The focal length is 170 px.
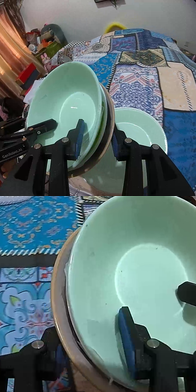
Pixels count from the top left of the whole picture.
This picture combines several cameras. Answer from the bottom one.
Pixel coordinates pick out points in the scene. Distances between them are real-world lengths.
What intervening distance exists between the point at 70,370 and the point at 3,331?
0.104m

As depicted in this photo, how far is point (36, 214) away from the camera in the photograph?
0.314m

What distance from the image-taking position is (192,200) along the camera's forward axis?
186.7 centimetres

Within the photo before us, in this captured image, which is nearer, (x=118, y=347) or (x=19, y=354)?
(x=19, y=354)

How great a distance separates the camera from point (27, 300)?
23.0cm

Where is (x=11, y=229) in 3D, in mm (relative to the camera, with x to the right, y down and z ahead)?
(-178, -126, 284)

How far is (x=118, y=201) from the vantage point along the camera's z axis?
0.344 feet

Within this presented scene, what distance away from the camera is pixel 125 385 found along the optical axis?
3.14 inches

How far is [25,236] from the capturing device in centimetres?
28.3

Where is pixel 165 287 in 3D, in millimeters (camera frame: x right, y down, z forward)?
(61, -5, 142)

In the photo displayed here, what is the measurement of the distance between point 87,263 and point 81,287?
0.058 ft

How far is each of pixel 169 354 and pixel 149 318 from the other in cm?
6.4

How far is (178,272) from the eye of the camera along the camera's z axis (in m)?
0.146

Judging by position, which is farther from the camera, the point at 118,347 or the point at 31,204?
the point at 31,204

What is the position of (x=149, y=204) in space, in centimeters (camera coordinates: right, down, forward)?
(4.4, -7.3, 11.7)

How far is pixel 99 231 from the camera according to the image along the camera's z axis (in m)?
0.107

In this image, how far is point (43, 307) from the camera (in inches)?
9.10

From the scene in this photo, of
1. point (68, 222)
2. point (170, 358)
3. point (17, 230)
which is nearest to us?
point (170, 358)

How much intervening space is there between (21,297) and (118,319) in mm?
170

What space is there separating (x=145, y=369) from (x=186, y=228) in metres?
0.126

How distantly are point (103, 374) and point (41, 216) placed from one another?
334 mm

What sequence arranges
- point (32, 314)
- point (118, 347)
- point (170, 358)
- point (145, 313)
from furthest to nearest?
point (32, 314), point (145, 313), point (118, 347), point (170, 358)

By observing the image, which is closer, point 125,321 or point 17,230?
point 125,321
